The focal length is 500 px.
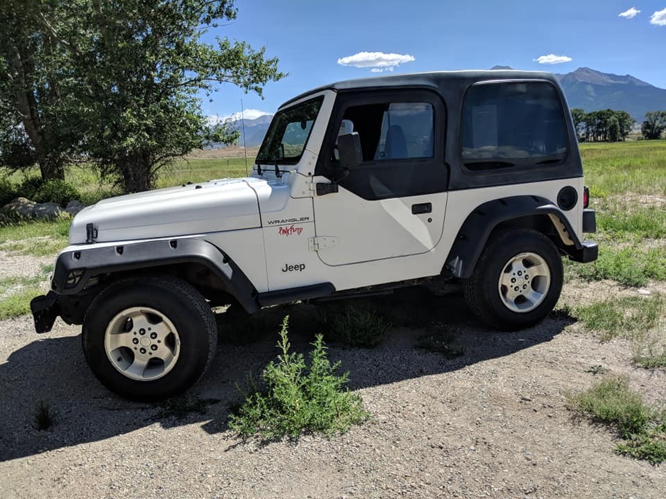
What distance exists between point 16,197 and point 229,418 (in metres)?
17.1

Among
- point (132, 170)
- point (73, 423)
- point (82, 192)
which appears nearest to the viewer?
point (73, 423)

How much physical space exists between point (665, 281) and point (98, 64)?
13.9 metres

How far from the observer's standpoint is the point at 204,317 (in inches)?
151

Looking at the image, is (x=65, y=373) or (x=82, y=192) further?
(x=82, y=192)

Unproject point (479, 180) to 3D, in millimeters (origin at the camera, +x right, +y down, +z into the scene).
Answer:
(1344, -635, 4582)

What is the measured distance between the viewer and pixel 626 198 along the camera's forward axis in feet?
44.0

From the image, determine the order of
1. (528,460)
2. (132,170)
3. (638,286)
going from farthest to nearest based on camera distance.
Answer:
(132,170)
(638,286)
(528,460)

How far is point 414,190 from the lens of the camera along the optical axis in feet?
14.2

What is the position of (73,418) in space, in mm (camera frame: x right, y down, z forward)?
(-1934, 1263, 3705)

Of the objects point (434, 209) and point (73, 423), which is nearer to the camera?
point (73, 423)

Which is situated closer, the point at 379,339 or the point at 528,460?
the point at 528,460

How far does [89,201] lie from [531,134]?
1527 cm

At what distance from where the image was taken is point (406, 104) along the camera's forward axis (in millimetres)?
4336

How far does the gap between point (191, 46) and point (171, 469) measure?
13876mm

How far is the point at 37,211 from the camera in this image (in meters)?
15.1

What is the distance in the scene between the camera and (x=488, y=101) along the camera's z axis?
15.1ft

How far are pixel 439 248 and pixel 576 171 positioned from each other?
5.52 ft

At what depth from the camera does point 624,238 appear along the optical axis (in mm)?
8617

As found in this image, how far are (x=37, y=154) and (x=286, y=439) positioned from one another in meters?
18.2

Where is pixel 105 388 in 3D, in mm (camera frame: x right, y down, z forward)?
(-1914, 1168, 4180)

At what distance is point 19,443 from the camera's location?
344 cm

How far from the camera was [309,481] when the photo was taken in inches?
113
